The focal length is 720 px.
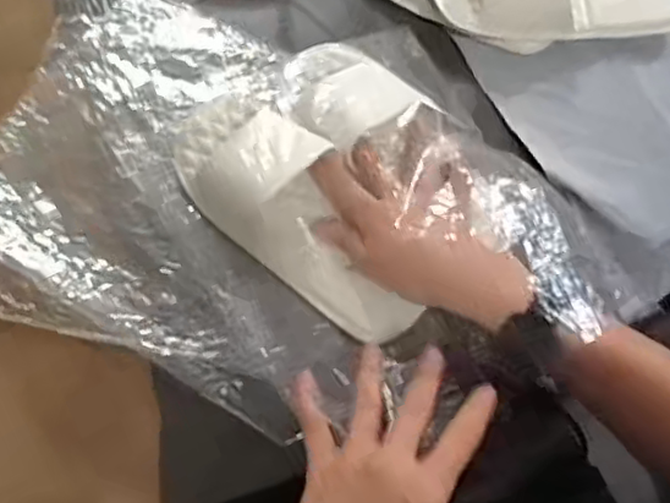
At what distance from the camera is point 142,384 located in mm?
511

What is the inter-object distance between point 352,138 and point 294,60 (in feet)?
0.365

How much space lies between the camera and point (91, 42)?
62.6 cm

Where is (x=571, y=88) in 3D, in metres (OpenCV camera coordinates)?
(0.207, -0.143, 0.637)

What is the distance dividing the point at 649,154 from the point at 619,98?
56mm

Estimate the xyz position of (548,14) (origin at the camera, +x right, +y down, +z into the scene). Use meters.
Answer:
(0.187, -0.209, 0.636)

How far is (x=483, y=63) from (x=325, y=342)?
11.68 inches

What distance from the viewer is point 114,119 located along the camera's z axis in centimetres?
59.8

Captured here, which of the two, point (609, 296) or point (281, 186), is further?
point (281, 186)

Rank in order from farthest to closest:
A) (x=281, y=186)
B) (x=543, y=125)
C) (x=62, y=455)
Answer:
(x=543, y=125) → (x=281, y=186) → (x=62, y=455)

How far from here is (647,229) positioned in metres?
0.606

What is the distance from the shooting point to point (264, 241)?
0.550m

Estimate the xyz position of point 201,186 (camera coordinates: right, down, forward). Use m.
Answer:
(-0.107, -0.052, 0.566)

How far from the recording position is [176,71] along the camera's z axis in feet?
2.030

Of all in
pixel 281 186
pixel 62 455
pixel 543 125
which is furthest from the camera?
pixel 543 125

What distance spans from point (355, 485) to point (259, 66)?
366 mm

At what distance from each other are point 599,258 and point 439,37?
25.9 centimetres

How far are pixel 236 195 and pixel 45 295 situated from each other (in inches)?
6.34

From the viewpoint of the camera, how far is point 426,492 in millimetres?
400

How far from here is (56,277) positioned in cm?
53.5

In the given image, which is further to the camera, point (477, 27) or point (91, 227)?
point (477, 27)

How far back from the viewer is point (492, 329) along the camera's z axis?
0.484m

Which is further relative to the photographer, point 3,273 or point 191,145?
point 191,145
